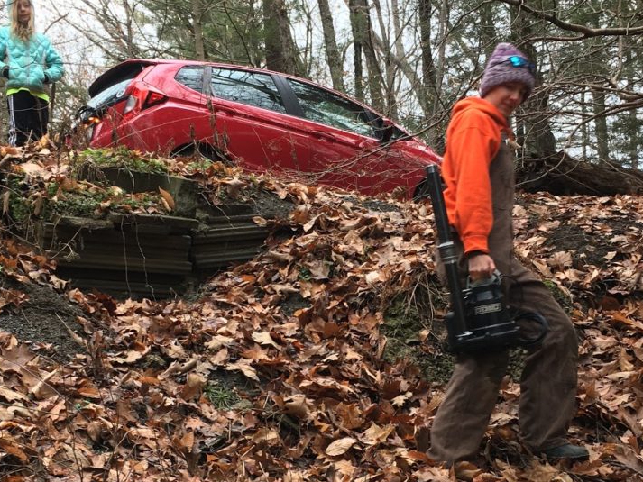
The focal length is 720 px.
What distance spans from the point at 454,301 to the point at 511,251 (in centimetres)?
43

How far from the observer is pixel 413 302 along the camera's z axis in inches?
203

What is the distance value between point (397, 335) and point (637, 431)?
5.35ft

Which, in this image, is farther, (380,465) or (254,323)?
(254,323)

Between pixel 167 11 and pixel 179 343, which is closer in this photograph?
pixel 179 343

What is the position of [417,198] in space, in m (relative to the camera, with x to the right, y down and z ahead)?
(1.08, -0.48, 7.99)

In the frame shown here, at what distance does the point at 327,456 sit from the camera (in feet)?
12.8

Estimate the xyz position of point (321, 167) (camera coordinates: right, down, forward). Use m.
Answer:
(0.00, -0.79, 7.65)

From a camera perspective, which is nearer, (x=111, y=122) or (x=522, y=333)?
(x=522, y=333)

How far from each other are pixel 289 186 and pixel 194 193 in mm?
1034

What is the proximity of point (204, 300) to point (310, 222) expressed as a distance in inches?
47.1

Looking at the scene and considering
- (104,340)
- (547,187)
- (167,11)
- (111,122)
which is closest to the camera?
(104,340)

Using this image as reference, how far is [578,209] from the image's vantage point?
681 centimetres

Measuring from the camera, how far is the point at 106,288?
5.63 m

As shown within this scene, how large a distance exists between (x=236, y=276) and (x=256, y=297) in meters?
0.39

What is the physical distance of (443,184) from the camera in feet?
12.1

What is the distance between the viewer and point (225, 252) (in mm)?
6106

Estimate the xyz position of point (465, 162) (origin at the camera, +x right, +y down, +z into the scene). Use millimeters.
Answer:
(707, -385, 3491)

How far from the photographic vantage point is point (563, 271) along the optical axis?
18.5 ft

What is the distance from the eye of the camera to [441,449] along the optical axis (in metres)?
3.66

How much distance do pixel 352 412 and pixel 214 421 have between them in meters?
0.80

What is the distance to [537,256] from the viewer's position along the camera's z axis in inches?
231

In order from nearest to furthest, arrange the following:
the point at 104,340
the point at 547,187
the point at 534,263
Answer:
the point at 104,340, the point at 534,263, the point at 547,187
